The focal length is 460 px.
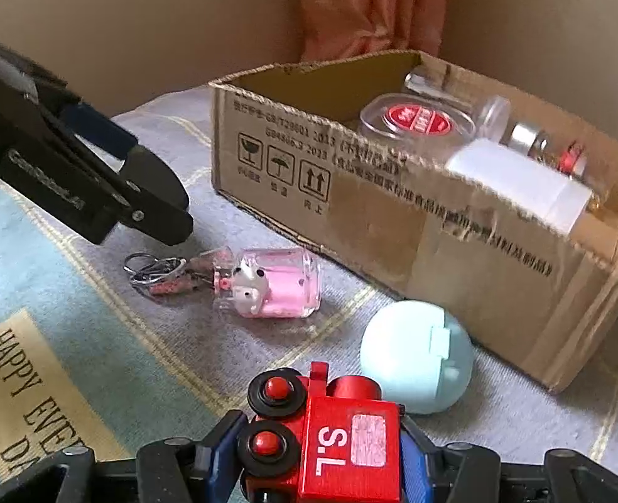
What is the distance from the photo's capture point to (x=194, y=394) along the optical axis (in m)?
0.190

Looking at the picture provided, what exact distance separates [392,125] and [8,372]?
0.857 ft

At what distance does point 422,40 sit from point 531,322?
69.1 centimetres

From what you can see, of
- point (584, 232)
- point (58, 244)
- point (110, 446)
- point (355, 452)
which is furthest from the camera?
point (584, 232)

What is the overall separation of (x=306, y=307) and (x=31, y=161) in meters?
0.134

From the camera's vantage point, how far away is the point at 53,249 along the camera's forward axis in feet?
0.838

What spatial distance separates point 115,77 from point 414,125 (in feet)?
1.615

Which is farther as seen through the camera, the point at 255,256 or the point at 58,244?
the point at 58,244

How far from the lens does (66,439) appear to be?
16.4cm

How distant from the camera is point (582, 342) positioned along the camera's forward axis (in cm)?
17.9

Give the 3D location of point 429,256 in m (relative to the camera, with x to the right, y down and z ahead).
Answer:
(0.057, 0.002, 0.220)

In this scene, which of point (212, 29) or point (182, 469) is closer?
point (182, 469)

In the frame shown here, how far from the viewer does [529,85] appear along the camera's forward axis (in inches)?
33.08

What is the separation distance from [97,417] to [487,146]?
267mm

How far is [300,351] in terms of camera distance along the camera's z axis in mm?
215

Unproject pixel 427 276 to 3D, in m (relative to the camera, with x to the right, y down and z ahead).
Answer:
(0.058, 0.012, 0.226)

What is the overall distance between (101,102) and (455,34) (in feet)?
2.348

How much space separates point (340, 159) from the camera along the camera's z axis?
9.07 inches

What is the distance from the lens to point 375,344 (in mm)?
199

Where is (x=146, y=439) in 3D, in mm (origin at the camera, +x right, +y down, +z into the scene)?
(-67, 74, 170)

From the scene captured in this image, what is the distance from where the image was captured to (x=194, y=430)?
177 millimetres

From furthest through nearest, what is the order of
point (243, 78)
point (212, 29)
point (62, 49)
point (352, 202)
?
point (212, 29), point (62, 49), point (243, 78), point (352, 202)
